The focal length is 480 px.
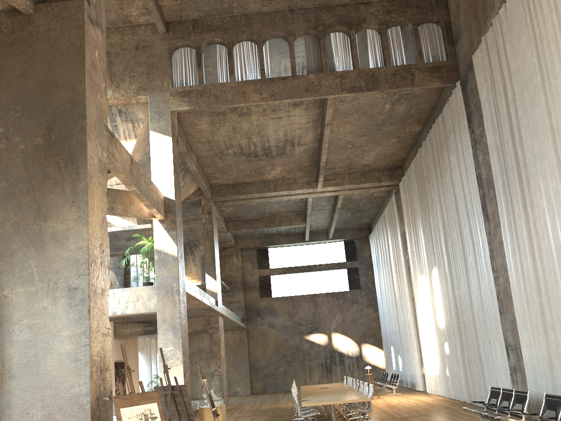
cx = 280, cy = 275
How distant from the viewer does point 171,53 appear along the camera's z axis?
13716 millimetres

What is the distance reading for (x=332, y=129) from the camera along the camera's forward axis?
16.4 metres

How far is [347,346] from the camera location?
28548 mm

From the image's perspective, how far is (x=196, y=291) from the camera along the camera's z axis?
1594 centimetres

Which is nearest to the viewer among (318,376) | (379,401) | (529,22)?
(529,22)

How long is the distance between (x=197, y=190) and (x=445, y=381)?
1239 centimetres

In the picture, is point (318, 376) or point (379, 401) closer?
point (379, 401)

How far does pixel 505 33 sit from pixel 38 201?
9.66m

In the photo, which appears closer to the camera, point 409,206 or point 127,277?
point 409,206

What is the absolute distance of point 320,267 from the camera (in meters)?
29.4

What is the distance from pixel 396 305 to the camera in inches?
908

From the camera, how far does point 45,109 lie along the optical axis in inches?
231

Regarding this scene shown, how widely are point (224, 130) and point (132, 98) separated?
10.8 feet

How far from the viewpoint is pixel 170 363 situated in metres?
12.1

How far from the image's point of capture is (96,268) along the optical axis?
571 centimetres

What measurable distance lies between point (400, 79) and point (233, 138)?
19.4 feet

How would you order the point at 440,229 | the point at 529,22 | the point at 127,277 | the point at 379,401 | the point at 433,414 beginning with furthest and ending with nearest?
1. the point at 127,277
2. the point at 379,401
3. the point at 440,229
4. the point at 433,414
5. the point at 529,22

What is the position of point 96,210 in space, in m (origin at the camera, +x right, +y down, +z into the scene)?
(-2.24, -0.79, 5.86)

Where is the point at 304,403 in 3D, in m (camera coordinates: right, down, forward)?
(0.55, 2.96, 11.17)

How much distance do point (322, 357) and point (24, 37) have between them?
24445 mm

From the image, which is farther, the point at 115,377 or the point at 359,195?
the point at 359,195

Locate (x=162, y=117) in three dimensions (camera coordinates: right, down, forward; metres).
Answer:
(-3.25, -4.35, 13.26)

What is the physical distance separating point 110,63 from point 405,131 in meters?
9.88
